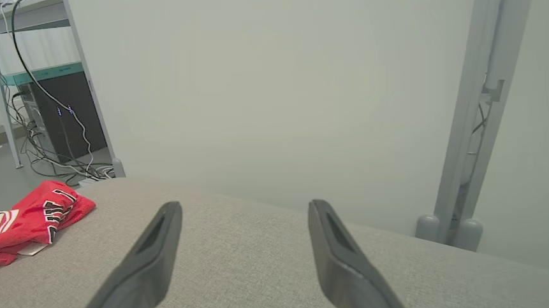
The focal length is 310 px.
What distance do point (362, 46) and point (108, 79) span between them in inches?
28.95

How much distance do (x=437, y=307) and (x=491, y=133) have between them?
0.396 m

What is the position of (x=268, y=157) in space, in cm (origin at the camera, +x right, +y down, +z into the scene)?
(-1.8, 1.0, 77.6)

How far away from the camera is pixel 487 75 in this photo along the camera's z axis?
543 millimetres

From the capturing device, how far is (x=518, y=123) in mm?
544

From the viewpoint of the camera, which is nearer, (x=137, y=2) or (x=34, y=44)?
(x=137, y=2)

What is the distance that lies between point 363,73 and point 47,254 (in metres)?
0.587

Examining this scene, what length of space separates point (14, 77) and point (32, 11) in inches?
23.24

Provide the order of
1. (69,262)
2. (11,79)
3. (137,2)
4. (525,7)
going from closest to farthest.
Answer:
(69,262) < (525,7) < (137,2) < (11,79)

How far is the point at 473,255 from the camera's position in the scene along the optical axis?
375mm

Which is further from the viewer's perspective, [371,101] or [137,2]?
[137,2]

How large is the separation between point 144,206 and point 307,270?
29.0cm

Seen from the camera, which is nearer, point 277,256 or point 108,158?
point 277,256

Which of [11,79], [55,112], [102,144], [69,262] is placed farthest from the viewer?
[102,144]

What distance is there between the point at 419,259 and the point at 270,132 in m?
0.462

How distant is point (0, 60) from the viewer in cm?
163.8

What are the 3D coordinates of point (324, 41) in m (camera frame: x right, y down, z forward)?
(0.090, -0.210, 0.625)

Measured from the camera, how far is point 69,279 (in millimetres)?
321

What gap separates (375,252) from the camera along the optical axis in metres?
0.366

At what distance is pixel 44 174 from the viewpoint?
5.382ft

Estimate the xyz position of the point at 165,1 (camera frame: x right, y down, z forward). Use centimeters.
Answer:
(-25.6, -35.6, 74.3)

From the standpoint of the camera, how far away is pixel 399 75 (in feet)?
1.933

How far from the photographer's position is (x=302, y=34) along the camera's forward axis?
0.637 metres
